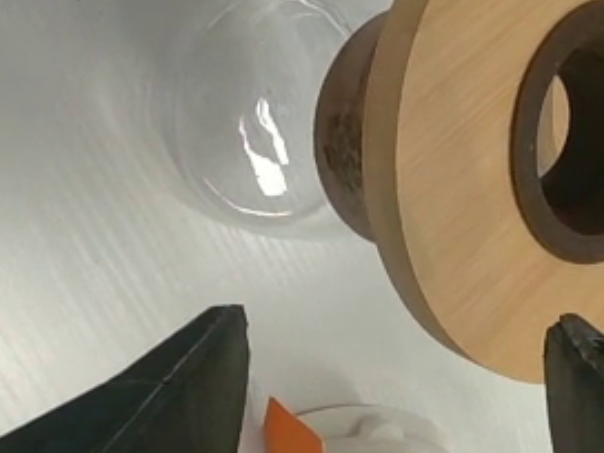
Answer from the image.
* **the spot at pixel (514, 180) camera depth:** 17.9 cm
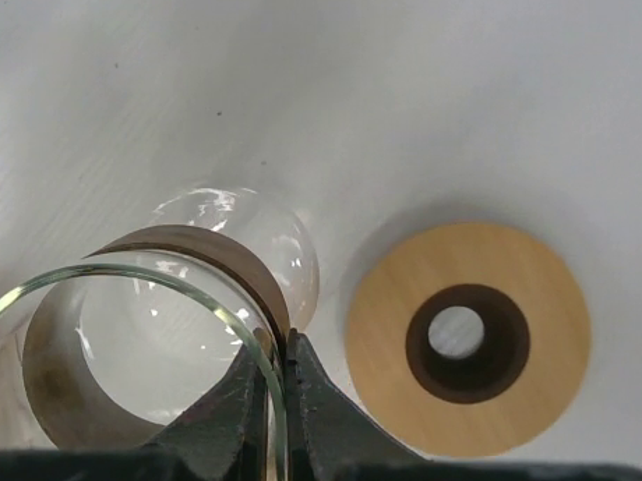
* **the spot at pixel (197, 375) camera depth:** 17.8 cm
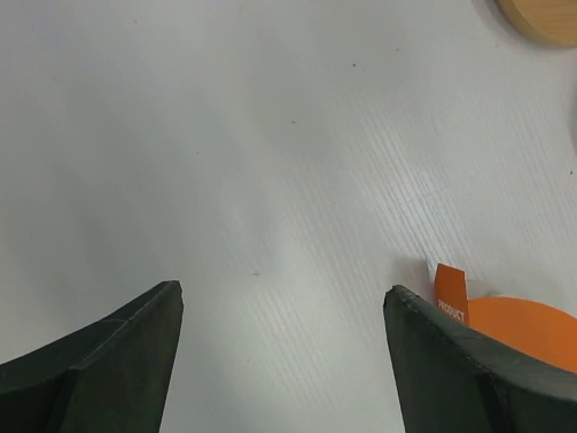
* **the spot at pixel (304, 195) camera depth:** 31.5 cm
